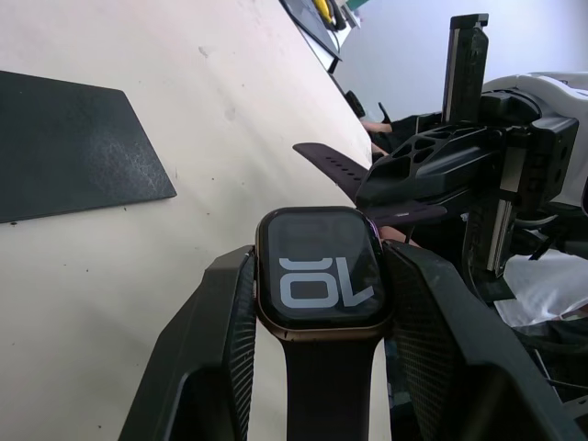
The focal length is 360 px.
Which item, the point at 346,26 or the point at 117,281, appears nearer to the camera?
the point at 117,281

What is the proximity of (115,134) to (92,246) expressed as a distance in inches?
2.36

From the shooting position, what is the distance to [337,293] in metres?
0.086

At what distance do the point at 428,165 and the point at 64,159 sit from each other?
0.139 meters

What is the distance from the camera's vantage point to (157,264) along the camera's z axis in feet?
0.542

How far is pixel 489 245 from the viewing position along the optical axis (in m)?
0.180

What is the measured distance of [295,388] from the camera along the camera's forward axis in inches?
3.39

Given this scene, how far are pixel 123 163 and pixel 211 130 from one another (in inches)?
3.81

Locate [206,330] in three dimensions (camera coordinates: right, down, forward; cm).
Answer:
(-1.5, 1.9, 6.3)

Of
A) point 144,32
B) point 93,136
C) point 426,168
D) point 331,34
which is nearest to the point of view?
point 426,168

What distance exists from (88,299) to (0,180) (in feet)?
0.165

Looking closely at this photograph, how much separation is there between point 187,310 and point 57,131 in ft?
0.401

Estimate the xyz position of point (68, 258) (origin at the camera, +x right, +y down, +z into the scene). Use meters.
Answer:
(-0.083, 0.014, 0.131)

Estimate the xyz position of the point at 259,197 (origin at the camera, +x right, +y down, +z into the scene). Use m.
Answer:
(-0.026, -0.017, 0.266)

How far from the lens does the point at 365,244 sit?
0.097 m

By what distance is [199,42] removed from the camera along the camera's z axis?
295 mm

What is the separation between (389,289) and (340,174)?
0.078 metres

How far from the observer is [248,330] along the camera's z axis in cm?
7.8

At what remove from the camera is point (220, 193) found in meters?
0.228

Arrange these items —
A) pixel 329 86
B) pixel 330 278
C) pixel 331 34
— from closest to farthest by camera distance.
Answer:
1. pixel 330 278
2. pixel 329 86
3. pixel 331 34

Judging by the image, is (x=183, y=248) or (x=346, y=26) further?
(x=346, y=26)

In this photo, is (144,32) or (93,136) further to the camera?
(144,32)

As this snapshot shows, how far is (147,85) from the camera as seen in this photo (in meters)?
0.217
